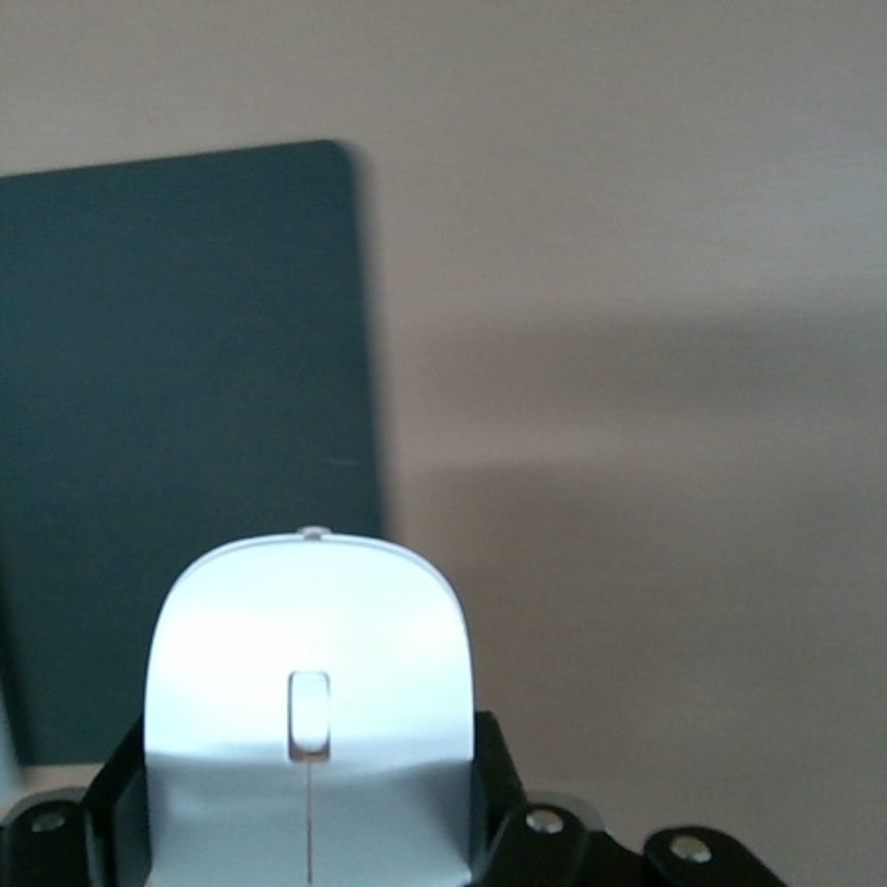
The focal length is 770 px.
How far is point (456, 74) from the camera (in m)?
0.23
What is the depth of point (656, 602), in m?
0.26
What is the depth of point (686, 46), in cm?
22.7
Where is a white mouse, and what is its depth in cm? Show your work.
Position in the image: (307, 711)
Opposite edges: (145, 739), (472, 739)
Apparent size = 472 - 145 = 327 px
Physical size ≈ 5.8 cm
Distance = focal length × physical size / apparent size = 770 × 5.8 / 327 = 13.7 cm
